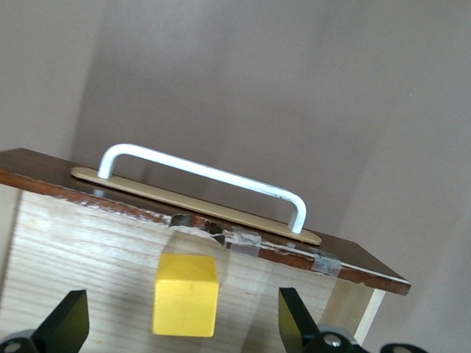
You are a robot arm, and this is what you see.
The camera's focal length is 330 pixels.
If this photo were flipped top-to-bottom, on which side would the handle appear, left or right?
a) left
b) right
a

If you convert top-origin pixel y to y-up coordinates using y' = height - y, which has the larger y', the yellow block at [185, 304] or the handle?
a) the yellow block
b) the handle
b

